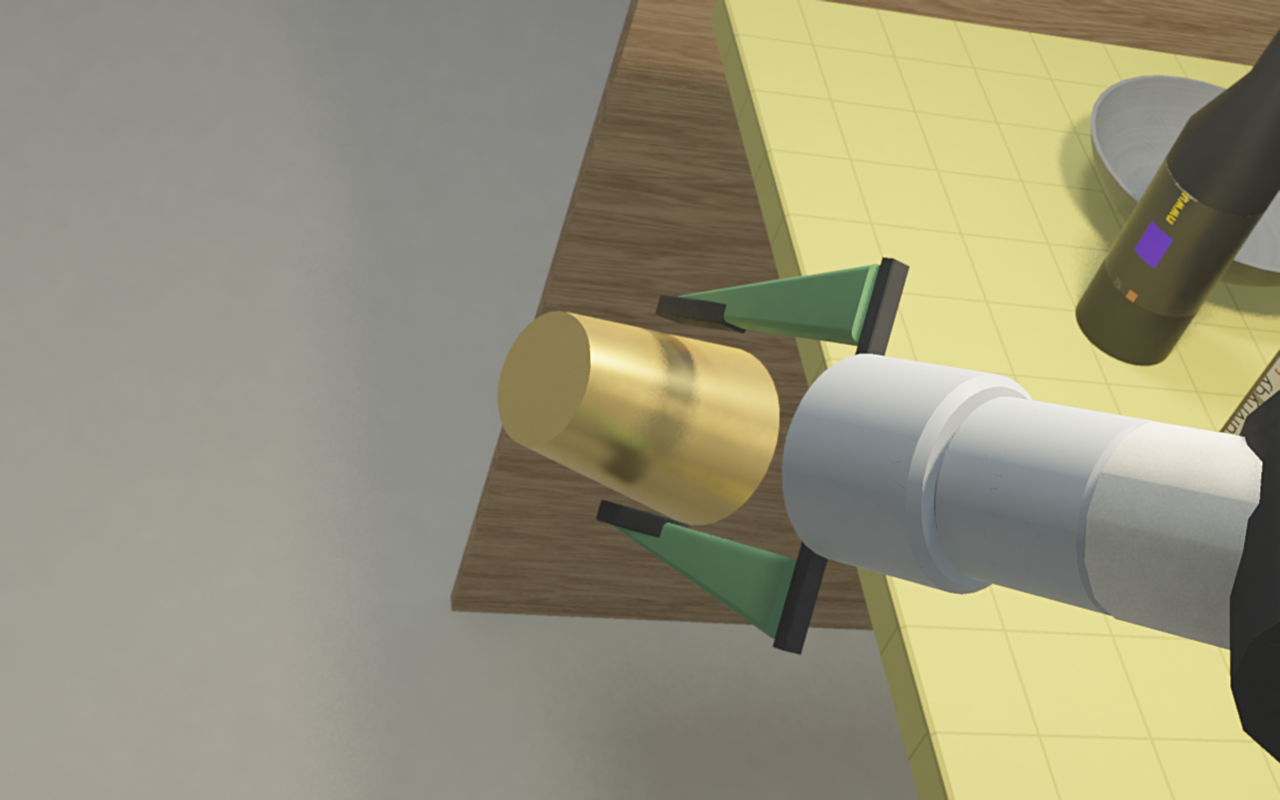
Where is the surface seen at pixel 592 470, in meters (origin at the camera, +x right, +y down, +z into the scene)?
(-0.017, 0.026, 0.641)

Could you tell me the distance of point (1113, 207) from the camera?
1109 millimetres

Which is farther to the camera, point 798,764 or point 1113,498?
point 798,764

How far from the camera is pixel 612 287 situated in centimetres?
155.4

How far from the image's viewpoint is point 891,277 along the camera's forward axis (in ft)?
1.901

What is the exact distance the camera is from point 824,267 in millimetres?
992

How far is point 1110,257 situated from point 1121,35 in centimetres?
49.7

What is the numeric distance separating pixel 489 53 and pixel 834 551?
6.967 ft

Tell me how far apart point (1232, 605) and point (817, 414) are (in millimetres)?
150

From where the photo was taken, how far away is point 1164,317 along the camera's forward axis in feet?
3.207

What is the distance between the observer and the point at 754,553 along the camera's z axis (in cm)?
58.7

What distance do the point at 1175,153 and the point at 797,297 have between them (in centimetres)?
41.5

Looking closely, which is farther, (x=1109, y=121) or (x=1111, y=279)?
(x=1109, y=121)

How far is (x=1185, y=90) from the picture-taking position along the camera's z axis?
1144 mm

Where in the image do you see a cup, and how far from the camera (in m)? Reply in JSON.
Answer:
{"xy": [642, 412], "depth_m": 0.627}

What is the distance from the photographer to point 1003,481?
0.497 meters

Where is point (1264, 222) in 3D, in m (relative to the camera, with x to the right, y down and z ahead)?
(0.402, -0.114, 1.131)

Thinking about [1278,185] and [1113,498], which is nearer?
[1113,498]
